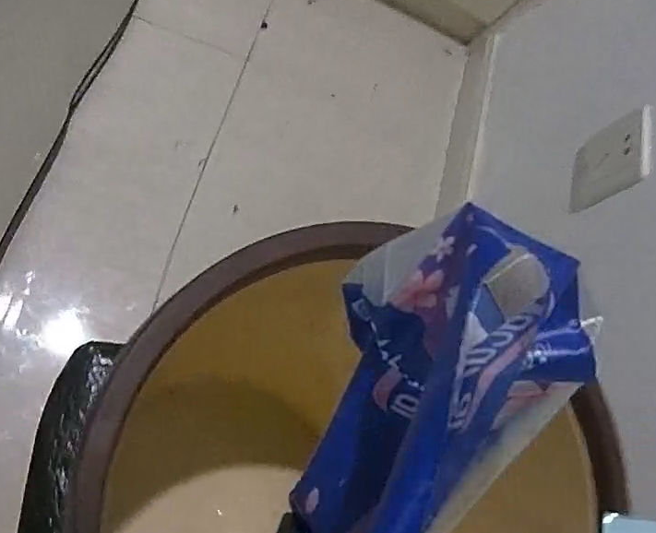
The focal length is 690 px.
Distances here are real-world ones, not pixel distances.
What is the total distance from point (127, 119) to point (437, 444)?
2.541 feet

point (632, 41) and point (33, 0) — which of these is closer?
point (33, 0)

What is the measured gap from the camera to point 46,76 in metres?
0.604

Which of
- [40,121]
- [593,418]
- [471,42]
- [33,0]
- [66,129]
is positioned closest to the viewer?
[593,418]

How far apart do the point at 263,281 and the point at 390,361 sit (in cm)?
14.4

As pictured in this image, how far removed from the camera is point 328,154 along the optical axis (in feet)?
2.956

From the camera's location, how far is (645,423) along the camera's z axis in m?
0.466

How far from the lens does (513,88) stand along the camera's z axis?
2.881ft

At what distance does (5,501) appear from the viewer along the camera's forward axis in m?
0.636

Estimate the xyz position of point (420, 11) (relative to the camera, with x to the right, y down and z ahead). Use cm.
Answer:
(13.8, -39.7, 100.4)

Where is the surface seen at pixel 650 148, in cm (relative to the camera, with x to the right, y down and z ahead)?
(29.1, -11.6, 57.5)

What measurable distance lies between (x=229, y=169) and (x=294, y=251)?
0.601 meters

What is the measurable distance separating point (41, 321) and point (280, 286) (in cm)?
52.3

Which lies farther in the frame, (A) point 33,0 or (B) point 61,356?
(B) point 61,356

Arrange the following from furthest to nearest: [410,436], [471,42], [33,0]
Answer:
[471,42]
[33,0]
[410,436]

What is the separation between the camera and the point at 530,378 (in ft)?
0.364

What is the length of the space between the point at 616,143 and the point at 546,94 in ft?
0.617

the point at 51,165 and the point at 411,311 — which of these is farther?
the point at 51,165

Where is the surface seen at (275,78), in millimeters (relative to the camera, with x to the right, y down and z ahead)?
(-71, -254, 903)

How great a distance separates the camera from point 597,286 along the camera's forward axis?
0.582 m

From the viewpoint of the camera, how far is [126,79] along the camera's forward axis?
2.683ft

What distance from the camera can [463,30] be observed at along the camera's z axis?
3.336 ft

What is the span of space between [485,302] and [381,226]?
16.8cm
